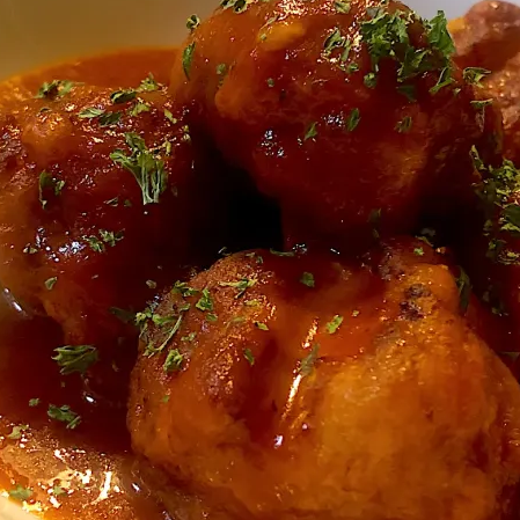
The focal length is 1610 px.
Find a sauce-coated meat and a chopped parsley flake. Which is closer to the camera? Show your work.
Sauce-coated meat: at (334, 420), depth ≈ 18.9 cm
Chopped parsley flake: at (143, 168), depth ≈ 22.0 cm
Depths: 18.9 < 22.0
Answer: sauce-coated meat
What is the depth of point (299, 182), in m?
0.21
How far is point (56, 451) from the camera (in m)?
0.21
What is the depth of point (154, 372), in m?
0.20
